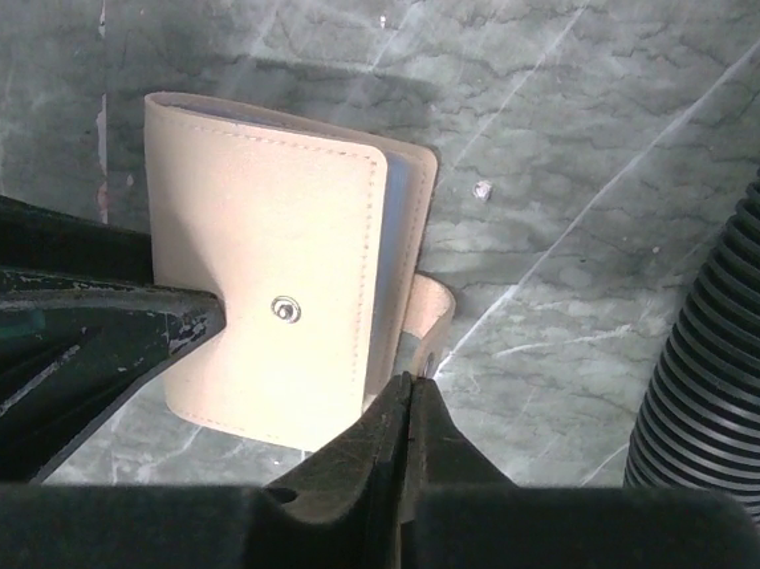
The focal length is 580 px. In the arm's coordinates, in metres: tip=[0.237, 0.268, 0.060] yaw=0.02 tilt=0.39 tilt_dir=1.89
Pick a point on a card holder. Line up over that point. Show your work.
Card holder: at (292, 195)
Going straight down, the gripper lands at: (433, 306)
Offset right in the image ≈ -0.033 m
Offset up in the image ≈ 0.045 m
Image right, in the arm's axes = (cos(yaw), sin(yaw)) = (cos(0.02), sin(0.02)) = (1.000, 0.020)
Image up, in the arm's axes = (-sin(yaw), cos(yaw)) = (-0.020, 1.000)
Move = offset right · image right + offset up · image up = -0.033 · (1.000, 0.020) + 0.045 · (-0.020, 1.000) = (-0.034, 0.044) m
Target = tip + move = (0.237, 0.268) + (-0.034, 0.044) = (0.203, 0.312) m
Distance to move = √((-0.034)² + 0.044²) = 0.056 m
Lined up before the move (within 0.02 m)? 0.056 ≥ 0.02, so no
